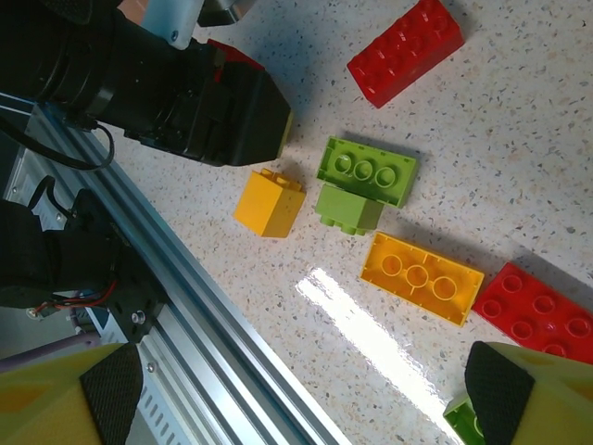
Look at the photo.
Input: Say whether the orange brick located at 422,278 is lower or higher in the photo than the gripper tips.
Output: In the photo, the orange brick located at 422,278 appears higher than the gripper tips.
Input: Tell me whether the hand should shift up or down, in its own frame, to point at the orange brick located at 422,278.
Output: For pointing at the orange brick located at 422,278, the required vertical shift in the end effector's frame is down.
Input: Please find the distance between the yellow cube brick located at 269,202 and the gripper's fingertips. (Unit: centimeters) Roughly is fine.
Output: approx 17 centimeters
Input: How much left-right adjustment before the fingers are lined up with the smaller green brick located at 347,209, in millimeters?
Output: 28 millimeters right, roughly.
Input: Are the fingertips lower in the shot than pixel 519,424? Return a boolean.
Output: False.
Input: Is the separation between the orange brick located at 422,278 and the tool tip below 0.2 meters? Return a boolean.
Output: True
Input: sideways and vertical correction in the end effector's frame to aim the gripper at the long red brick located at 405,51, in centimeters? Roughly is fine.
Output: The sideways and vertical offset from the gripper's axis to the long red brick located at 405,51 is 6 centimeters right and 7 centimeters up.
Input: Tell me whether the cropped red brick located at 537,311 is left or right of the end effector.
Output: Confirmed: right.
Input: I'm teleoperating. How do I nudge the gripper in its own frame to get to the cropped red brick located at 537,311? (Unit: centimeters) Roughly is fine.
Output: Shift 11 centimeters right, 4 centimeters down and 7 centimeters forward.
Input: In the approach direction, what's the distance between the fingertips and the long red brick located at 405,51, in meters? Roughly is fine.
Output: Something like 0.18 meters.
